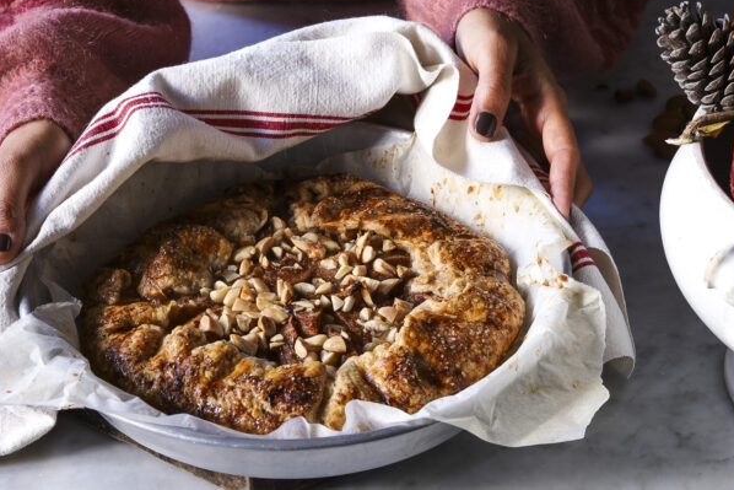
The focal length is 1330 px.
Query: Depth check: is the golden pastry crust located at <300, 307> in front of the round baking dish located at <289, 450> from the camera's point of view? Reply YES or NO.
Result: NO
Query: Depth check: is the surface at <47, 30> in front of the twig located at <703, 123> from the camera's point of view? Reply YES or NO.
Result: NO
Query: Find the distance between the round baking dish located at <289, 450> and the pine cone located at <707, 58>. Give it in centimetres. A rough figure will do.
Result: around 34 centimetres
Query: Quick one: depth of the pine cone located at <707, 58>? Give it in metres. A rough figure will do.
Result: around 0.81 metres
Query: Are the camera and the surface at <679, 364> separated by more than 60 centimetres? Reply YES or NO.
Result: YES
